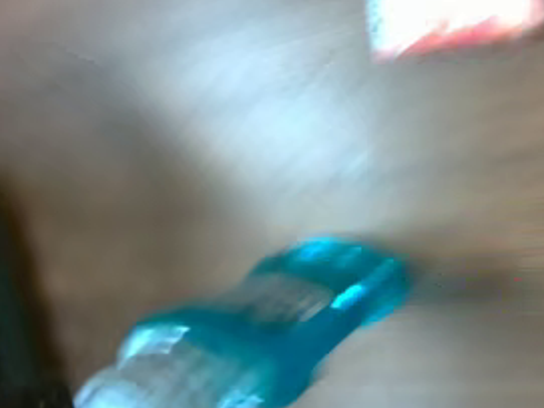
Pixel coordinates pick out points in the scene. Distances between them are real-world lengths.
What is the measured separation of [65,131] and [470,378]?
0.963 ft

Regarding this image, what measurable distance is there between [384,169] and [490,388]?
0.126 meters

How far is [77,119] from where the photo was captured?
0.438 meters

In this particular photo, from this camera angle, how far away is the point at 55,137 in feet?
1.476

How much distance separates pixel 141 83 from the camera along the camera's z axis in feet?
1.338

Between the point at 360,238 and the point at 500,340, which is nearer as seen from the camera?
the point at 500,340

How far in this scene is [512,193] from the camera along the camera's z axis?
1.000 ft

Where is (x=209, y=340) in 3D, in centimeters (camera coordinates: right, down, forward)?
(-2.1, 4.8, 24.1)

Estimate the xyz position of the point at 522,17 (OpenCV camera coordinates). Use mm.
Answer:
(107, -80, 262)

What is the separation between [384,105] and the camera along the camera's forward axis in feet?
1.087

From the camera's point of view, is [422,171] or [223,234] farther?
[223,234]

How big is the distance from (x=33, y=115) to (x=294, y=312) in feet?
0.884

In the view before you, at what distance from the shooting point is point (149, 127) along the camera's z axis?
0.410 meters

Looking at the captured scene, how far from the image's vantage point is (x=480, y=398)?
0.331 m

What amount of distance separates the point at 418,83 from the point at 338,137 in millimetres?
53

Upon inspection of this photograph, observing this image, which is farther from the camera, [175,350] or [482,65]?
[482,65]

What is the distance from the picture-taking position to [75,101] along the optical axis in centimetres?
43.6

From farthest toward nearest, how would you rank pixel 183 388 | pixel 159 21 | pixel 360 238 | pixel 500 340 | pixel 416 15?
1. pixel 159 21
2. pixel 360 238
3. pixel 500 340
4. pixel 416 15
5. pixel 183 388

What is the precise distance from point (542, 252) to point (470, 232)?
0.121 ft

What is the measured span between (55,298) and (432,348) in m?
0.264

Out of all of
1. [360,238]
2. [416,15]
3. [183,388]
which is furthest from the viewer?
[360,238]

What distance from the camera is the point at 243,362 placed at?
0.238 metres

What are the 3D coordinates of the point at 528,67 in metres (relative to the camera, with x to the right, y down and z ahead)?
(0.122, -0.065, 0.291)
